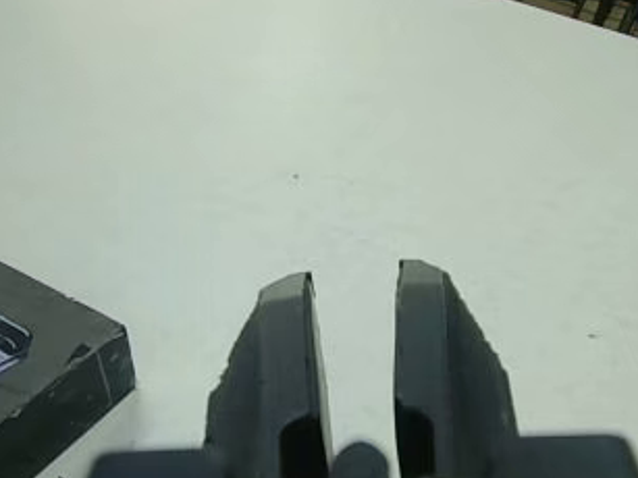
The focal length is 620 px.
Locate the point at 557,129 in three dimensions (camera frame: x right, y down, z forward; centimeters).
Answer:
(15.0, -6.9, 38.5)

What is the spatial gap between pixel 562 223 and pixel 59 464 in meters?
0.24

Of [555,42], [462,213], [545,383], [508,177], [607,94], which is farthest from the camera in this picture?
[555,42]

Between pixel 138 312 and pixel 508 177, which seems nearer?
pixel 138 312

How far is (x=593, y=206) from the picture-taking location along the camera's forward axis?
314 mm

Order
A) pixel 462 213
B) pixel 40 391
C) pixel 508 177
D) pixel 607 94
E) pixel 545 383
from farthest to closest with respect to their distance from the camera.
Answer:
pixel 607 94 > pixel 508 177 > pixel 462 213 > pixel 545 383 > pixel 40 391

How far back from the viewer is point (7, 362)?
172mm

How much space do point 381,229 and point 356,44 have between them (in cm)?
22.6

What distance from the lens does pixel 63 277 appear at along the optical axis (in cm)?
23.4

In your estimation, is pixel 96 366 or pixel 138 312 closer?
pixel 96 366

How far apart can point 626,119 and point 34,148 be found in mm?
357

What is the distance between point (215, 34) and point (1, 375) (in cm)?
33.0

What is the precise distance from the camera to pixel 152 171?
11.76 inches

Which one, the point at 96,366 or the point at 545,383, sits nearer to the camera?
the point at 96,366

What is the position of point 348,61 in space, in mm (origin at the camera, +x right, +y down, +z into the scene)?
(21, -120, 435)

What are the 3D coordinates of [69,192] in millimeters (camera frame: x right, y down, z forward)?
(-106, -19, 279)

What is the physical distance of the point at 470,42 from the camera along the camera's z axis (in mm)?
495

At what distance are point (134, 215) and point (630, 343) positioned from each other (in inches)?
8.29

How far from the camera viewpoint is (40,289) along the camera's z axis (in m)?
0.20

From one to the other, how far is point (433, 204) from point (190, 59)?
196 mm

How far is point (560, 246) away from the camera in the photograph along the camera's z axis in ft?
0.92

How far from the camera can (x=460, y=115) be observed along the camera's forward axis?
0.39 metres

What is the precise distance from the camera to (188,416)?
0.617 feet
